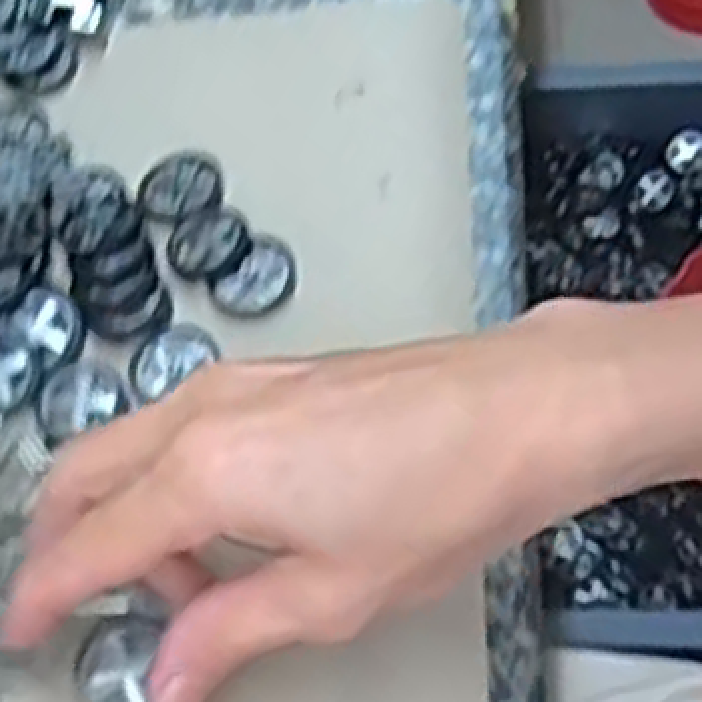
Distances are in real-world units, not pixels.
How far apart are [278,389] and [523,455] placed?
5.5 cm

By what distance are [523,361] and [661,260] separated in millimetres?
645

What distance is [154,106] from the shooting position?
44.4 centimetres

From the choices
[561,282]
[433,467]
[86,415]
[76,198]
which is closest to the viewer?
[433,467]

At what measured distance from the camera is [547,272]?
890 millimetres

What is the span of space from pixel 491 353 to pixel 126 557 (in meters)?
0.093

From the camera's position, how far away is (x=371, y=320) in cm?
39.7

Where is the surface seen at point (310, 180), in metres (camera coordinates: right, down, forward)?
(-0.013, -0.055, 0.428)

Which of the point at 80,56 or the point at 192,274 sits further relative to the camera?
the point at 80,56

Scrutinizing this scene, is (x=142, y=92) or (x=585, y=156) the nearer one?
(x=142, y=92)

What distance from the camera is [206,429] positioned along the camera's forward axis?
0.287 meters

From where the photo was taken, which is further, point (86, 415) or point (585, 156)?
point (585, 156)

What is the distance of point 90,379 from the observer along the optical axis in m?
0.393

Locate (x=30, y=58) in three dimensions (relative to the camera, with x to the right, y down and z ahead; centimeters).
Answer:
(-11.2, -10.2, 46.2)

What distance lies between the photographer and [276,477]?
0.280 m

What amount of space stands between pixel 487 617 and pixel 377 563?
0.256 feet

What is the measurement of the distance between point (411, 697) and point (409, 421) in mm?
98

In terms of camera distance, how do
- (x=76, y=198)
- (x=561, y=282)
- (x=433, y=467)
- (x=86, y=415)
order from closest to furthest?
(x=433, y=467)
(x=86, y=415)
(x=76, y=198)
(x=561, y=282)

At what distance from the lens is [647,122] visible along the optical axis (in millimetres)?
948

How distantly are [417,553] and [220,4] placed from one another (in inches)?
10.40

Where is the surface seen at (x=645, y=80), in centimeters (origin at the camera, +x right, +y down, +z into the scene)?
(19.9, -18.3, 92.4)

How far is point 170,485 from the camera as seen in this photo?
286 millimetres

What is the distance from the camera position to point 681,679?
0.545 metres
